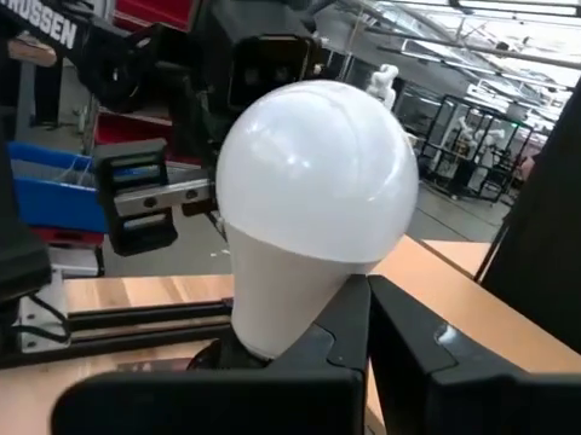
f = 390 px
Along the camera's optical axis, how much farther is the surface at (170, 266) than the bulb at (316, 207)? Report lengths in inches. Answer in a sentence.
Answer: My estimate is 83 inches.
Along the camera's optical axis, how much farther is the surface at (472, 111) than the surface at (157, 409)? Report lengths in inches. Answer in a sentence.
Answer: My estimate is 215 inches.
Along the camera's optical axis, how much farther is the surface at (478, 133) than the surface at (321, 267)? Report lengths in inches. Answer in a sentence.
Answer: My estimate is 215 inches.
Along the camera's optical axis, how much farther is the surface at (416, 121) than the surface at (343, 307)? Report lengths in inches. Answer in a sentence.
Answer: My estimate is 220 inches.
